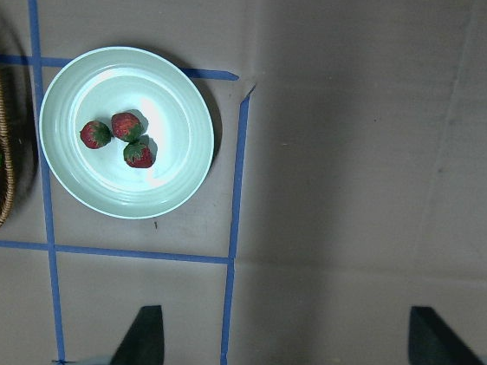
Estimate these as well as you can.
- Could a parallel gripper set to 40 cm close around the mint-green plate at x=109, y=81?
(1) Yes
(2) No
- 1
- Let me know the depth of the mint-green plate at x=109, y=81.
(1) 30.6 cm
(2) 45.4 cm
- 2
